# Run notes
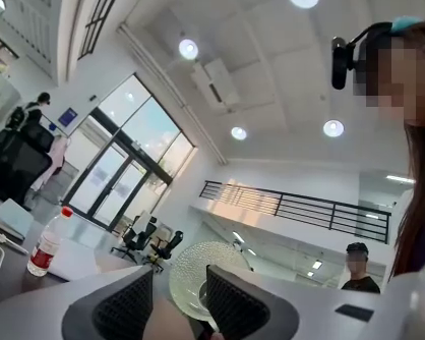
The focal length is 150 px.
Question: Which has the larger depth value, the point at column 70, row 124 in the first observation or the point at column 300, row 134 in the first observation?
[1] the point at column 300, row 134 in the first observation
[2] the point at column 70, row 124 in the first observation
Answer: [1]

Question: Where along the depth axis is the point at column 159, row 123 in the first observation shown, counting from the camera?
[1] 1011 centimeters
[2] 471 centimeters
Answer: [2]

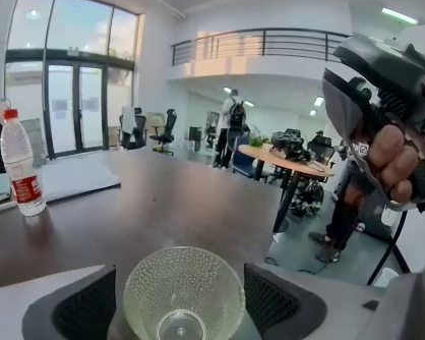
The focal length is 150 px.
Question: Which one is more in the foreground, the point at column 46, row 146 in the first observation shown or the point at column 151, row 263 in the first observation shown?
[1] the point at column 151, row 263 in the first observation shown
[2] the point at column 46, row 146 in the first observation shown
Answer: [2]

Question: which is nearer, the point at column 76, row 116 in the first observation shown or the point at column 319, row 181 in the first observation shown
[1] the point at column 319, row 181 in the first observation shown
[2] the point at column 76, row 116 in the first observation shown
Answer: [2]

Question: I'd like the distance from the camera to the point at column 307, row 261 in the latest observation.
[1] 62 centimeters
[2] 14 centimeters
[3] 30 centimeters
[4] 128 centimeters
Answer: [4]

